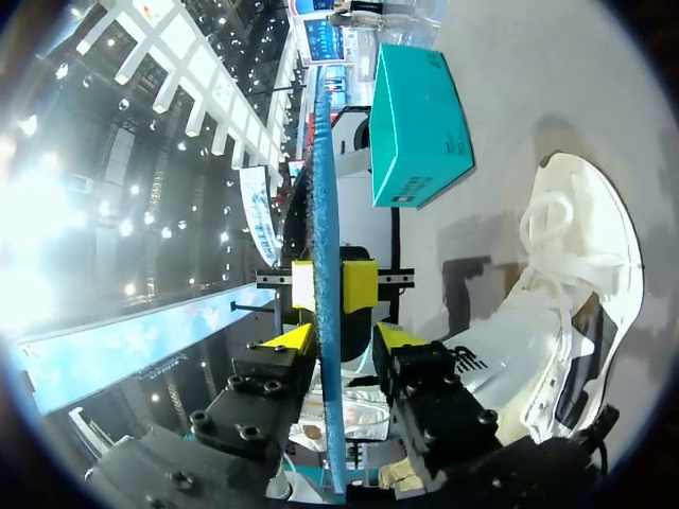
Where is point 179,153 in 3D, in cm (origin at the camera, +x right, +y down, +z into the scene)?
(-403.0, -222.6, 408.8)

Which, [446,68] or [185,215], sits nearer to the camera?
[446,68]

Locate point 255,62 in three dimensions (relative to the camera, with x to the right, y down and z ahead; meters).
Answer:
(-3.238, -6.598, 5.667)

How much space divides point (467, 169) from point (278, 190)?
6.64 meters

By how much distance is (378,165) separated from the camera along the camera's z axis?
68.5cm

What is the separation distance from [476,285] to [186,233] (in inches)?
235.30

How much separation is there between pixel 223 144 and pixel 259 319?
205.98 inches

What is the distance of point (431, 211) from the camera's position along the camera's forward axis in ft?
1.82

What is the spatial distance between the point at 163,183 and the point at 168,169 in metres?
0.38

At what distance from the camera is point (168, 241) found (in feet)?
13.40

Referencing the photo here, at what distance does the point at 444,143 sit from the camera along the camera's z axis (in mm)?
318

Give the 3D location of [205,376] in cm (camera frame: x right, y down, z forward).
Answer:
(-388.8, 371.4, 457.7)

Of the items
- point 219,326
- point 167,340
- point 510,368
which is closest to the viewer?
point 510,368

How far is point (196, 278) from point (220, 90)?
5.30 m

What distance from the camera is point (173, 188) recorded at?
13.431 feet

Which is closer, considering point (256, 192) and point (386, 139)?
point (386, 139)

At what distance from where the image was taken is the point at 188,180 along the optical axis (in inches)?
177.31

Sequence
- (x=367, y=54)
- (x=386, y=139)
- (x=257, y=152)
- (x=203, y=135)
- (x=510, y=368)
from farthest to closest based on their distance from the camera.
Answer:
1. (x=257, y=152)
2. (x=203, y=135)
3. (x=367, y=54)
4. (x=386, y=139)
5. (x=510, y=368)

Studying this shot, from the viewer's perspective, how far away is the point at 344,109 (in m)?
2.78

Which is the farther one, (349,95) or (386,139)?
(349,95)

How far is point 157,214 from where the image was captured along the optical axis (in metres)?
3.75

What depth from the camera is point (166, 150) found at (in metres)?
3.67

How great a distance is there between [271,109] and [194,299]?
6.32 m
